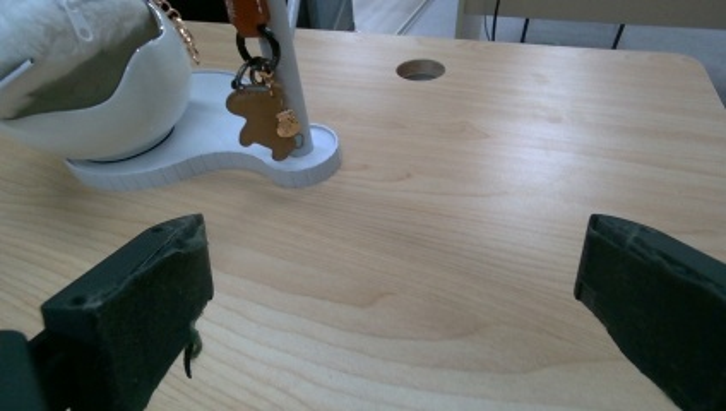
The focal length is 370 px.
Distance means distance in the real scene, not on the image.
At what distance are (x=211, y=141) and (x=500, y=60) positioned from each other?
0.294m

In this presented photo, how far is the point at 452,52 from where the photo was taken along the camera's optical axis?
0.404 meters

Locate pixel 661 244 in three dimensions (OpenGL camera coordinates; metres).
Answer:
(0.055, -0.007, -0.068)

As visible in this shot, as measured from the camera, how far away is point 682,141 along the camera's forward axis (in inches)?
10.66

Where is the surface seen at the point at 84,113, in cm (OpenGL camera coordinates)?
(-17.1, 5.6, -22.8)

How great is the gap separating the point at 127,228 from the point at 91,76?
0.098 m

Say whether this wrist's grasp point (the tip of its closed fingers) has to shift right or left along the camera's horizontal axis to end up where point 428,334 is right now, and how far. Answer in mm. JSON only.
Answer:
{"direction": "right", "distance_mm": 24}

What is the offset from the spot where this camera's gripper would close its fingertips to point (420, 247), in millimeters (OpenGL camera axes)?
(25, -18, -107)

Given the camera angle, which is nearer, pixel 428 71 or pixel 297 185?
pixel 297 185

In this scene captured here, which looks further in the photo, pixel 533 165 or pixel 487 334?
pixel 533 165

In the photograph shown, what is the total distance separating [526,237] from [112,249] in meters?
0.258

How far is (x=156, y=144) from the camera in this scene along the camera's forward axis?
297 millimetres

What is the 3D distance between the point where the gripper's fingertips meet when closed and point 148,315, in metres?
0.068

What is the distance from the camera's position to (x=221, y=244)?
234 millimetres

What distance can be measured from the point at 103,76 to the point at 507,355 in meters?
0.277

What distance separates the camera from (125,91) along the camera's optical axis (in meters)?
0.235

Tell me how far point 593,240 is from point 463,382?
0.111 metres

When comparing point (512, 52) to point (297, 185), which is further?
point (512, 52)

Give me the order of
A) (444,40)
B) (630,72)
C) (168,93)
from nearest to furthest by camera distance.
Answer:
1. (168,93)
2. (630,72)
3. (444,40)

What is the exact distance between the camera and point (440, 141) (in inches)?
11.46

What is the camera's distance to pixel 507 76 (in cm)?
35.8

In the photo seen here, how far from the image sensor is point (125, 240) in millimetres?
242

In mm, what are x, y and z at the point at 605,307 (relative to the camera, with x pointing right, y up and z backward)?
(51, -22, -78)

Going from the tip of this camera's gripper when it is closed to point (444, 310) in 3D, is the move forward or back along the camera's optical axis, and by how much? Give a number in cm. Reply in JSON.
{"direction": "forward", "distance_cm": 7.7}

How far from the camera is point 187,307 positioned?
0.246 feet

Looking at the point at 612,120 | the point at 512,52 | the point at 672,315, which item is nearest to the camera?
the point at 672,315

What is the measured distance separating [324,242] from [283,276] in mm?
32
